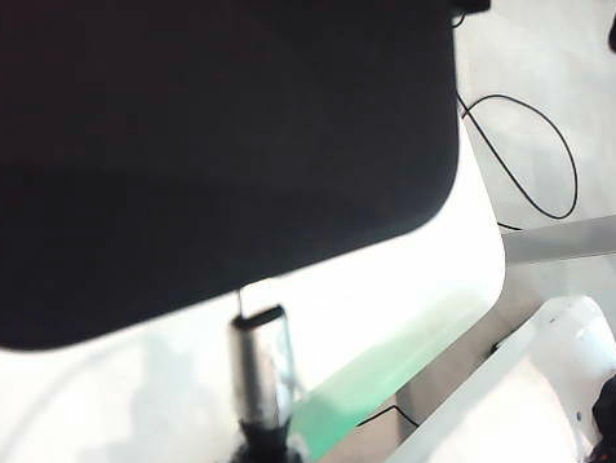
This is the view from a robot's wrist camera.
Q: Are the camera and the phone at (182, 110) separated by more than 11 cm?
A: No.
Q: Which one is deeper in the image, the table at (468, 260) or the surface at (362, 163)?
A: That would be the table at (468, 260).
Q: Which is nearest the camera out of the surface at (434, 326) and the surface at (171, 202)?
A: That's the surface at (171, 202).
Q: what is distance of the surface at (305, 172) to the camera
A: The camera is 8.5 cm from the surface at (305, 172).
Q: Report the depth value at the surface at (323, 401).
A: The surface at (323, 401) sits about 32.9 cm away.
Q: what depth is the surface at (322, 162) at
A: Around 8.6 cm.
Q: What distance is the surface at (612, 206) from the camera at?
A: It's about 212.1 cm away.
